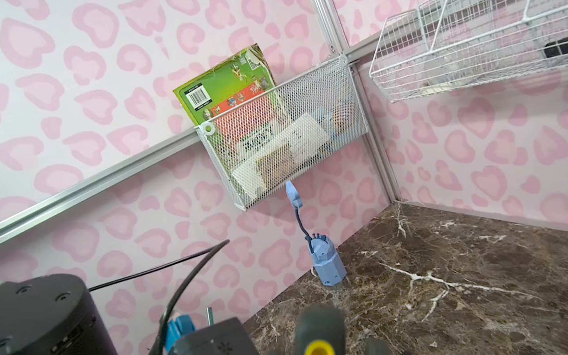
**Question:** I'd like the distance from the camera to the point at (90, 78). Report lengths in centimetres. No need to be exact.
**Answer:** ~61 centimetres

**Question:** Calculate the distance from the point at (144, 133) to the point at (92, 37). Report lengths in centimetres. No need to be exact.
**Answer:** ~18 centimetres

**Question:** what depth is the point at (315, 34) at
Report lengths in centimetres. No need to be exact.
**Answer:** ~76 centimetres

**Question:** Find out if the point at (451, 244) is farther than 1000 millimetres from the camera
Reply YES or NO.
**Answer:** NO

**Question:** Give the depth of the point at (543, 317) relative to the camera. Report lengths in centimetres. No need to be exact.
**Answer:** ~34 centimetres

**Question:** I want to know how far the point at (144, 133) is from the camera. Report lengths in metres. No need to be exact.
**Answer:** ~0.64 metres

